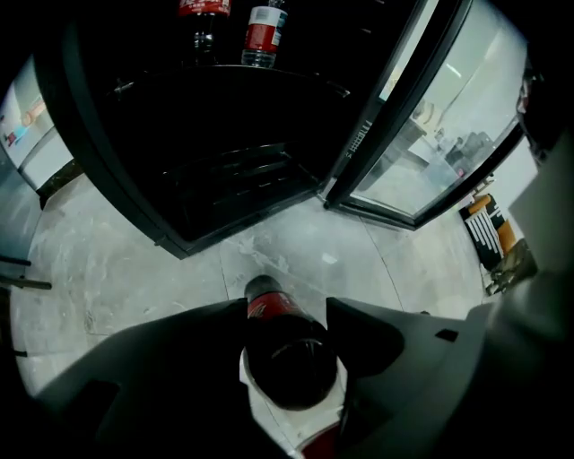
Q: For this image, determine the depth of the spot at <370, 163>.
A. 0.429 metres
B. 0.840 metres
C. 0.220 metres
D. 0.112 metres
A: C
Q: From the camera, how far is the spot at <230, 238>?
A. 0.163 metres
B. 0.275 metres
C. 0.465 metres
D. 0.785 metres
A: B
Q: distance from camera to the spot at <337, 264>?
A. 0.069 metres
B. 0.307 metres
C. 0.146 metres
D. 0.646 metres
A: B
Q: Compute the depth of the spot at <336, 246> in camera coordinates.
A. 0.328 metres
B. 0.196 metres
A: A
